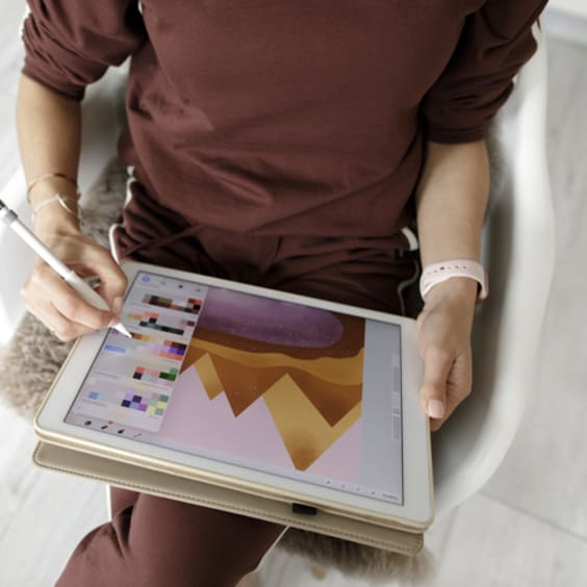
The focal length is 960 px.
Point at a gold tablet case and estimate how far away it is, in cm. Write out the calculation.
Pixel: (221, 498)
Edges: (33, 454), (420, 547)
Size in pixels = √((420 − 33)² + (547 − 454)²) = 398 px
Actual size ≈ 30.5 cm
Distance = focal length × actual size ÷ size in pixels = 960 × 30.5 ÷ 398 = 73.6 cm
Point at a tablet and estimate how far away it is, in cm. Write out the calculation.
Pixel: (254, 397)
Edges: (70, 356), (429, 434)
Size in pixels = √((429 − 70)² + (434 − 356)²) = 367 px
Actual size ≈ 29.2 cm
Distance = focal length × actual size ÷ size in pixels = 960 × 29.2 ÷ 367 = 76.4 cm
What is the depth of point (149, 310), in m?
0.82
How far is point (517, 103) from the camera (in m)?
0.94
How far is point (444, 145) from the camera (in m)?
0.88
